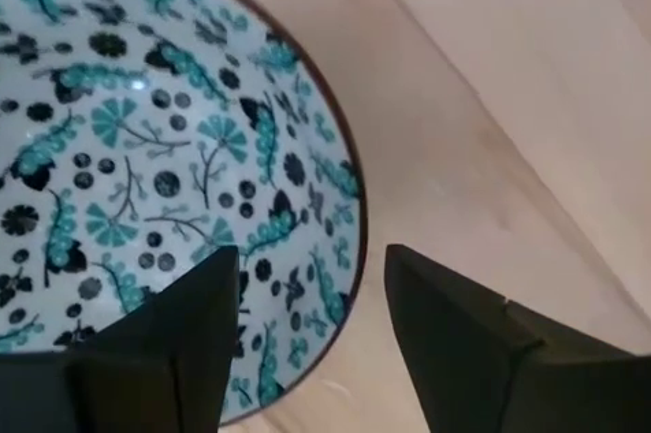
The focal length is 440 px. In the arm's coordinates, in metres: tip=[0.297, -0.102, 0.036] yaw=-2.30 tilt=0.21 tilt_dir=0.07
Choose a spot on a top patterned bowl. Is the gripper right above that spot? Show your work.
Top patterned bowl: at (105, 138)
Spot straight below the gripper: (316, 268)
Offset right in the image ≈ -0.071 m
Offset up in the image ≈ 0.029 m
Image right, in the arm's axes = (cos(yaw), sin(yaw)) = (cos(-2.30), sin(-2.30)) = (-0.666, -0.746)
Image up, in the arm's axes = (-sin(yaw), cos(yaw)) = (0.746, -0.666)
Move = offset right × image right + offset up × image up = -0.071 × (-0.666, -0.746) + 0.029 × (0.746, -0.666) = (0.069, 0.034) m
Goal = tip + move = (0.297, -0.102) + (0.069, 0.034) = (0.366, -0.068) m
Distance to move = √(0.069² + 0.034²) = 0.077 m
Lined up (within 0.02 m)? 0.077 ≥ 0.02, so no
